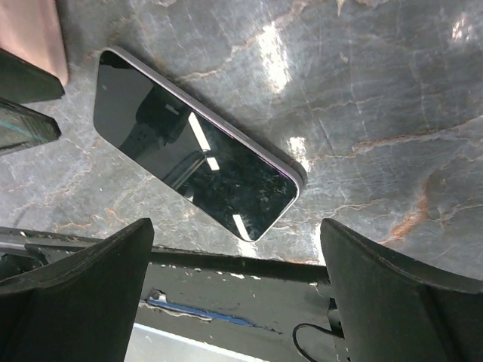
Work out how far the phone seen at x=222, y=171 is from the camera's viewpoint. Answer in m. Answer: 0.184 meters
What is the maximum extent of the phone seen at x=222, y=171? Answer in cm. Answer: 14.3 centimeters
